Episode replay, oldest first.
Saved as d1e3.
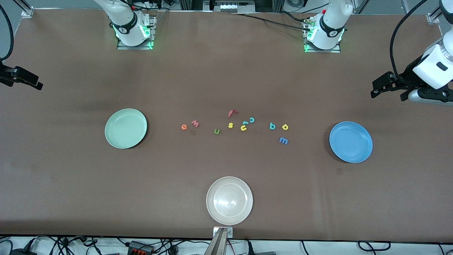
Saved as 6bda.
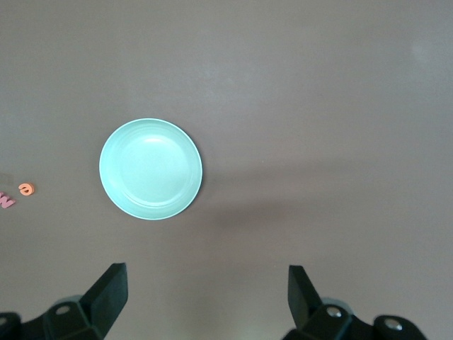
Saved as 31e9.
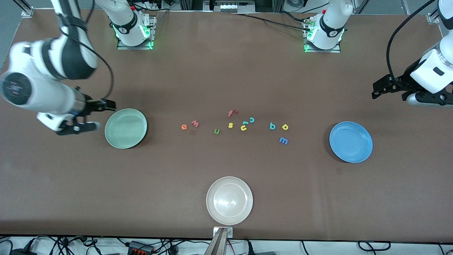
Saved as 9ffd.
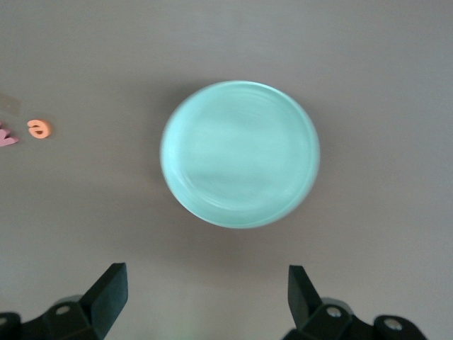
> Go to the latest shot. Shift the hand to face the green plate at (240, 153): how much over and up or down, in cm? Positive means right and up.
(2.9, 5.9)
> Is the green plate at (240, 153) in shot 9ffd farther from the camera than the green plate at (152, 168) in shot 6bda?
no
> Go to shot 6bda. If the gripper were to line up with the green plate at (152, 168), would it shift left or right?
left
